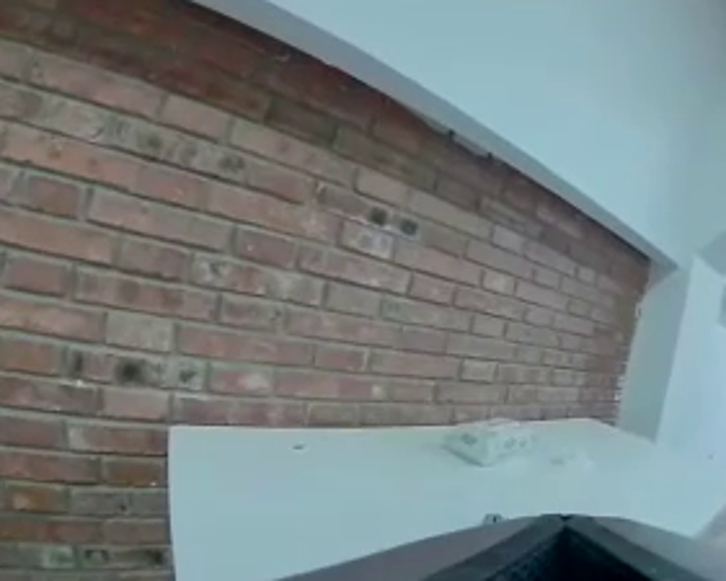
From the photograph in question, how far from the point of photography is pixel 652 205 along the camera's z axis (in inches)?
39.40

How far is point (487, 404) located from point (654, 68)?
1.216 metres

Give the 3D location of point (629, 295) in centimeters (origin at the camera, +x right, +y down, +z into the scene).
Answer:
(95.4, 0.2, 120.5)

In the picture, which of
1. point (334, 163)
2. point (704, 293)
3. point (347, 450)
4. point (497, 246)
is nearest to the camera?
point (347, 450)

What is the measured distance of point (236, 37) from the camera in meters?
0.682

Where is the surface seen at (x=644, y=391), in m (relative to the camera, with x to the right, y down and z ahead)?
(1.013, 0.380, 1.154)

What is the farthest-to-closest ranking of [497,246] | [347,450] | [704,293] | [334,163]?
[704,293], [497,246], [334,163], [347,450]

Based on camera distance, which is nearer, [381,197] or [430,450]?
[430,450]

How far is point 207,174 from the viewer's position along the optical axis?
0.700m

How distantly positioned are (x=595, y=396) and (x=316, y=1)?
1352mm

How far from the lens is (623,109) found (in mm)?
900

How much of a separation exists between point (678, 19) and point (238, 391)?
1.797 meters

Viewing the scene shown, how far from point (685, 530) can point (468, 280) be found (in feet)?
2.312

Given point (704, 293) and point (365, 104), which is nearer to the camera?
point (365, 104)

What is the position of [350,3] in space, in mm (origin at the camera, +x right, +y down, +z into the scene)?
(-59, -462, 609)

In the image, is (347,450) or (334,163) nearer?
(347,450)

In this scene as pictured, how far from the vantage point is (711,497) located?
49.4 centimetres

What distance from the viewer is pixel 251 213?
0.732 meters

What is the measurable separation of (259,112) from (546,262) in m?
0.786

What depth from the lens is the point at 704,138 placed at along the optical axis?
1.093 metres

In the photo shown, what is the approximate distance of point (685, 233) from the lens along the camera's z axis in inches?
43.66

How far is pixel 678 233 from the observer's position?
1.088 metres

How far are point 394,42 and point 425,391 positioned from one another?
709 millimetres
